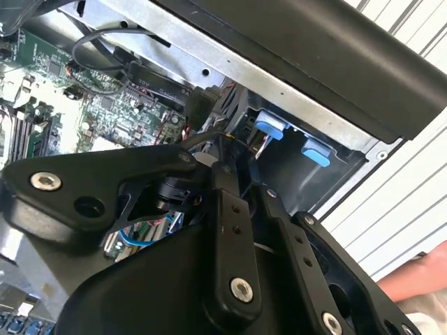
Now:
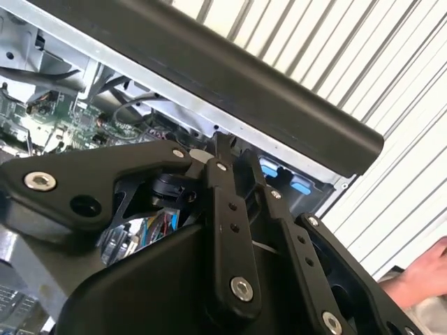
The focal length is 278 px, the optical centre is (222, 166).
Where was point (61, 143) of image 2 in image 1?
[33, 98]
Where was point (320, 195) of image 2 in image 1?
[343, 168]
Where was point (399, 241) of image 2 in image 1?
[430, 225]
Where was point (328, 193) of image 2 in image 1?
[356, 166]
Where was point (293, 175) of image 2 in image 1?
[307, 138]
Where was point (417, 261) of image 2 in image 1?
[442, 245]
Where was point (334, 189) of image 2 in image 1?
[366, 160]
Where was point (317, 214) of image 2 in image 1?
[338, 195]
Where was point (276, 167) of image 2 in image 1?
[282, 126]
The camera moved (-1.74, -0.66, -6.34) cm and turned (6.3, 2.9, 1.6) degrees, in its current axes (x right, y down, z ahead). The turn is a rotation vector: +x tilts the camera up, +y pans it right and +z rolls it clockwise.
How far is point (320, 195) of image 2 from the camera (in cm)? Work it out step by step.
Match in image 1: (343, 168)
Lens distortion: small
Corrected for the turn = (343, 168) rotated by (-6.3, -2.9, -1.6) degrees = (328, 195)
Shift in x = 328 - 320 = 8 px, too small to triangulate
Depth by eye: about 22.7 cm
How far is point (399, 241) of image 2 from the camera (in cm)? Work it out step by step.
Match in image 1: (430, 225)
Lens distortion: small
Corrected for the turn = (430, 225) rotated by (-6.3, -2.9, -1.6) degrees = (416, 249)
Shift in x = 416 - 399 = 17 px
Pixels from centre = 416 - 222 = 194 px
Depth = (focal length * move right - pixels from centre * move ahead) / shift = (278 * (-1.74) - 194 * (-6.34)) / 17 = (-483.72 - (-1229.96)) / 17 = 746.24 / 17 = 43.9 cm
